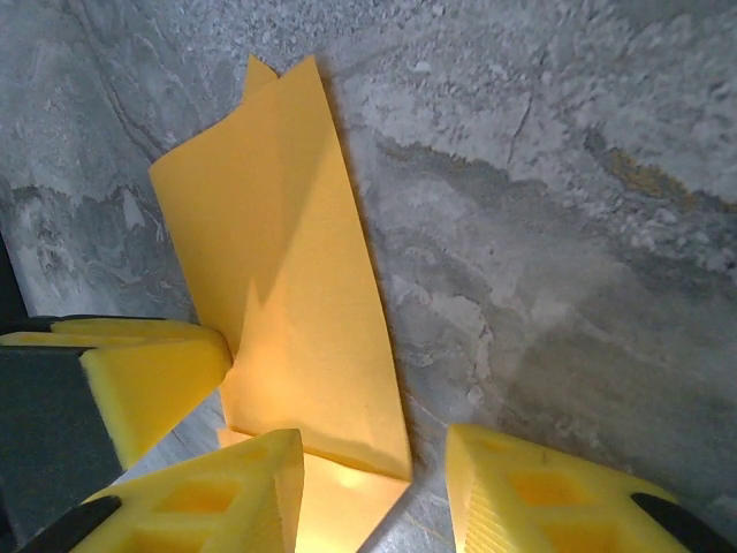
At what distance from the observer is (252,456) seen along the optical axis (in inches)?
3.04

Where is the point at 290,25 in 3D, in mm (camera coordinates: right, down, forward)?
(-18, -58, 103)

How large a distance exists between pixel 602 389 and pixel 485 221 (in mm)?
35

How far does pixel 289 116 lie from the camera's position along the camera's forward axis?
10.9 cm

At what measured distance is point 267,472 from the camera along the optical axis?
0.07 metres

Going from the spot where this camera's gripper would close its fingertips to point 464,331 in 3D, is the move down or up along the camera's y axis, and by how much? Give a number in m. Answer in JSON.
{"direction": "up", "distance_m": 0.025}

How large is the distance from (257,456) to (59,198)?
270mm

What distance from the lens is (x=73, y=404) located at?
0.12m

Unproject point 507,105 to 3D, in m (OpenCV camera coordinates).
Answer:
(0.022, -0.028, 0.073)

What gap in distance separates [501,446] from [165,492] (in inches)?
2.19

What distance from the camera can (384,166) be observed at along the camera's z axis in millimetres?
94

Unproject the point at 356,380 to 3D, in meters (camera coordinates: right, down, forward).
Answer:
(-0.004, 0.027, 0.115)

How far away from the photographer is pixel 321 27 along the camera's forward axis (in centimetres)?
9.6

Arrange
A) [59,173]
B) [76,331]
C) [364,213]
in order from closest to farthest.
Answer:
1. [364,213]
2. [76,331]
3. [59,173]

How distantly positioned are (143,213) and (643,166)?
0.18 m

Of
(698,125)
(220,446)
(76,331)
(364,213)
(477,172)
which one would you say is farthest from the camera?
(220,446)

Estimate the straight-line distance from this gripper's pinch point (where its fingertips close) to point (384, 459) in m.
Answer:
0.02

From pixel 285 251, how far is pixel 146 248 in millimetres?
104

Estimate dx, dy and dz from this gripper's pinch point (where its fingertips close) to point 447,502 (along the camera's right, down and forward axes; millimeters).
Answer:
(17, 18, 12)

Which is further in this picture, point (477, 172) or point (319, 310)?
point (319, 310)

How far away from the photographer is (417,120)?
8.6 centimetres

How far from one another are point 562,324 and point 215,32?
116 mm

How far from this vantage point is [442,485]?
105 millimetres

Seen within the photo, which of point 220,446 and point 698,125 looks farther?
point 220,446

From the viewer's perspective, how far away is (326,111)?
101 millimetres

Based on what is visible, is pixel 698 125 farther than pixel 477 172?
No

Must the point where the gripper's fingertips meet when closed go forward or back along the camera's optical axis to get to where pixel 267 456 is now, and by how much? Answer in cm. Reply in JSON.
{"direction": "back", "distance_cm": 1.7}
